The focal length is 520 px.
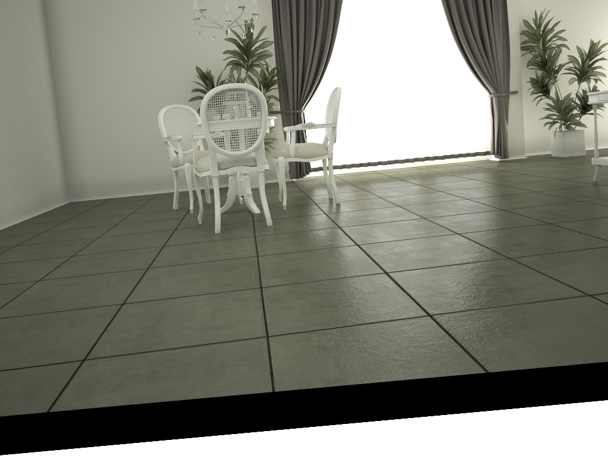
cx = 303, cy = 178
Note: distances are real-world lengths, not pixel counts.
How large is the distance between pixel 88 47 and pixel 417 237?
5453 mm

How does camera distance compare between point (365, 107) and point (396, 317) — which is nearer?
point (396, 317)

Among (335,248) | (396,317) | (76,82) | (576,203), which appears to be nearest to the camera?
(396,317)

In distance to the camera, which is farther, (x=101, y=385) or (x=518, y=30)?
(x=518, y=30)

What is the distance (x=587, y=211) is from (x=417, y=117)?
4057 millimetres

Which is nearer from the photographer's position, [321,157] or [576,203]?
[576,203]

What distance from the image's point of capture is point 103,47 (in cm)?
683

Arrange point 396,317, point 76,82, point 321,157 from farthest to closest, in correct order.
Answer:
point 76,82, point 321,157, point 396,317

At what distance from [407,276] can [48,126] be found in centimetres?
557

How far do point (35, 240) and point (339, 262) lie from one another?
8.98 ft

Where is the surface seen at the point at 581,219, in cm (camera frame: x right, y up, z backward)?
(172, -25, -324)

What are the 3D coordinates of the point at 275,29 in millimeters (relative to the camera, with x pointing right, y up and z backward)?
(-371, 1962, -6901)

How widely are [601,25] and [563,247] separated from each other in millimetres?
6708

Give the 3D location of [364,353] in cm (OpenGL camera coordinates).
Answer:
(19, -54, -162)

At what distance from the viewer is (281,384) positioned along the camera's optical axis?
4.82 feet

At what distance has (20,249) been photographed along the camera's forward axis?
3.84 meters

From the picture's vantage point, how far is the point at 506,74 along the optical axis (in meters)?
7.30

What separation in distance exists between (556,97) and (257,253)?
5699 millimetres

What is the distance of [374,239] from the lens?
3.18 m

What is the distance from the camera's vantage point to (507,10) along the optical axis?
23.5ft

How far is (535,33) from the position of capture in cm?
732

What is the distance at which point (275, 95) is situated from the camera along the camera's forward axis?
713 centimetres

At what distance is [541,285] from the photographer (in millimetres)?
2097
